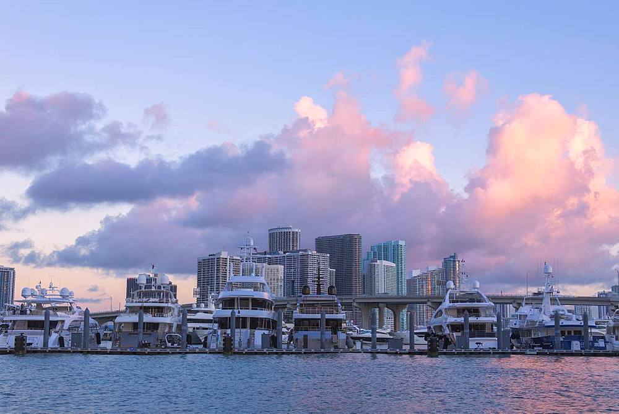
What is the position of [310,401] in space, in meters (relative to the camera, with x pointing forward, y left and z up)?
(55.34, -0.07, -14.41)

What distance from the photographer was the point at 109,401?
54562mm

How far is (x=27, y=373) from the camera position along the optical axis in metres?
73.4

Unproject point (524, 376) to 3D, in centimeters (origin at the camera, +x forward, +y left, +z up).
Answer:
(7288, -2103, -1655)

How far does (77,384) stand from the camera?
64.3 meters

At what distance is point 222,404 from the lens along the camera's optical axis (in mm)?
54094

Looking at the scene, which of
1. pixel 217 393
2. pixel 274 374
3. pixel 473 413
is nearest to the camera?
pixel 473 413

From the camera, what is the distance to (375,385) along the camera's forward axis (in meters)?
66.1

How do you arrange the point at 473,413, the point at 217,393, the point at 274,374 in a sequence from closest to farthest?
the point at 473,413 < the point at 217,393 < the point at 274,374

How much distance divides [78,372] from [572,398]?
4683 cm

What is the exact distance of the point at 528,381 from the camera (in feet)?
225

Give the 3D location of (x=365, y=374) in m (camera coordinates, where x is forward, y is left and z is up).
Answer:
(75.94, -5.71, -16.99)

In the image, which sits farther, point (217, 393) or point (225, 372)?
point (225, 372)

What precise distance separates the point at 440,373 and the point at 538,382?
11.1 m

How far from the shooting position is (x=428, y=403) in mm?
54938

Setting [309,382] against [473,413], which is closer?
[473,413]

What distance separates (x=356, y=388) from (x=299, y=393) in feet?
21.1

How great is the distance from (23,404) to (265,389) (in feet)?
62.4

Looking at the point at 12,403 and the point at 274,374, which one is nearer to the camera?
the point at 12,403

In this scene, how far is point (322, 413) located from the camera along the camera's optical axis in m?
49.6

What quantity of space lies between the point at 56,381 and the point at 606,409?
150ft

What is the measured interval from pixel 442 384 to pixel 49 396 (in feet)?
109

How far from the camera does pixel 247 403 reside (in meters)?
54.4
